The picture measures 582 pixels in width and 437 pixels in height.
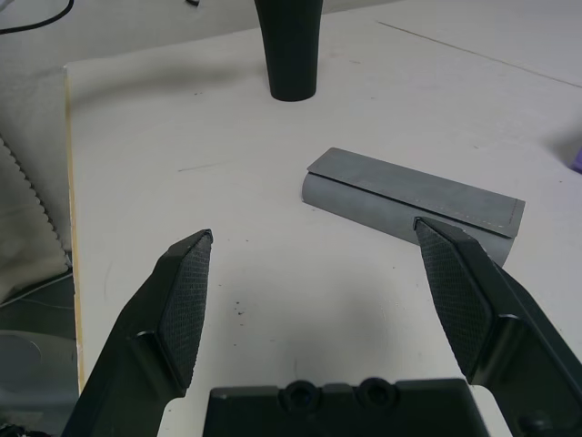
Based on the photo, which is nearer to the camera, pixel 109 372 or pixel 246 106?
pixel 109 372

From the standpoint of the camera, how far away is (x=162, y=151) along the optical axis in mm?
380

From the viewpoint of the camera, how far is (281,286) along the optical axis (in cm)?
24.3

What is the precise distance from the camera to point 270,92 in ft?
1.571

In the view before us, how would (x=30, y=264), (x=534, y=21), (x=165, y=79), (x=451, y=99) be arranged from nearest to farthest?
(x=451, y=99), (x=165, y=79), (x=534, y=21), (x=30, y=264)

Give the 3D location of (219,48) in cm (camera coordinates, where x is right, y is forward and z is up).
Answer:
(-11.7, 62.0, 29.6)

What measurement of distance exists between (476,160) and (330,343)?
23.8 centimetres

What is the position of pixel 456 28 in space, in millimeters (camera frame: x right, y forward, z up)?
(306, 636, 341)

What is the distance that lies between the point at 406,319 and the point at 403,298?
1.6 cm

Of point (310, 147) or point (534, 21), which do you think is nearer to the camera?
point (310, 147)

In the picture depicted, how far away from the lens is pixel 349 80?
492 millimetres

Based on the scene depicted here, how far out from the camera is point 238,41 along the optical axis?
0.646 m

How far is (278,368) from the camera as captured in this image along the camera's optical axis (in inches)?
7.93

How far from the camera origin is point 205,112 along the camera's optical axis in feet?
1.451

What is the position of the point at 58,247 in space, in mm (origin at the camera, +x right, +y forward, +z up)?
(-740, 1151, -92)

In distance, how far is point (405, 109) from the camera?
0.422 meters

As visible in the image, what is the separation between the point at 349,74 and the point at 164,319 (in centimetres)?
49.8

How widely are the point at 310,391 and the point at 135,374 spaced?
0.040 metres

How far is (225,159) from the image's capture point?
1.192ft

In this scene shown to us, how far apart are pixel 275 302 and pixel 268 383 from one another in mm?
53

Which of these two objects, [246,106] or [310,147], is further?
[246,106]

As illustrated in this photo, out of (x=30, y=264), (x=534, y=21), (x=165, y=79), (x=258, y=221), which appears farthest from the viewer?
(x=30, y=264)
